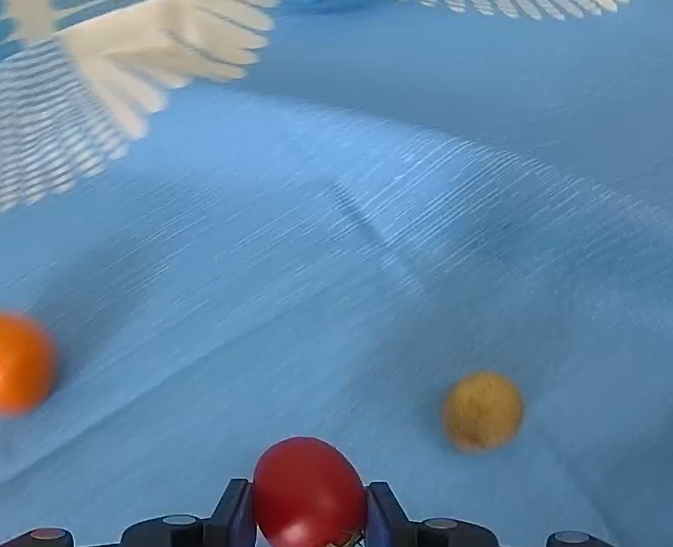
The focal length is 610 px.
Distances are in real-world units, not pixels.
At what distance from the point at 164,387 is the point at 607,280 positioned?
0.526 ft

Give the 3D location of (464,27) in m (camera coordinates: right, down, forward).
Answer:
(0.070, -0.135, 0.305)

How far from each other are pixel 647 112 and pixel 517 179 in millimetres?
126

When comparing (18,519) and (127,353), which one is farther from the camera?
(127,353)

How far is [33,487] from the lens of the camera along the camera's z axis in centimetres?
17.8

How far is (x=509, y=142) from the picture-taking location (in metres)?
0.257

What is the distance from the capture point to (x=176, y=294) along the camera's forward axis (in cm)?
21.7

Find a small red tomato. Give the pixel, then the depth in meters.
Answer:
[310, 493], 0.128 meters

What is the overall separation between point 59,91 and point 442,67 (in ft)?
0.617

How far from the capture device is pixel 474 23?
0.307 m

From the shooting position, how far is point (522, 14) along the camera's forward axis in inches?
12.38

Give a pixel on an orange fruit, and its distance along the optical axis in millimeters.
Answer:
(6,364), 178 millimeters

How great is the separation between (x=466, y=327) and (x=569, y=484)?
2.55 inches

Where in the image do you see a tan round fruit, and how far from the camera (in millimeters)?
[481, 413], 176 millimeters

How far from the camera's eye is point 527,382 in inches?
7.68

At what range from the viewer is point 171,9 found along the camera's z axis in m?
0.281

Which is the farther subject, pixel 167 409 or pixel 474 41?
pixel 474 41

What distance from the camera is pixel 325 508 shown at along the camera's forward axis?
12.7 cm

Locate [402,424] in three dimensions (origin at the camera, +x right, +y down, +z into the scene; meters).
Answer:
(0.021, 0.048, 0.189)

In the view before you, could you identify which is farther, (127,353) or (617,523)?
(127,353)

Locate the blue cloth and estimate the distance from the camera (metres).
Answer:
(492,231), 0.214 metres
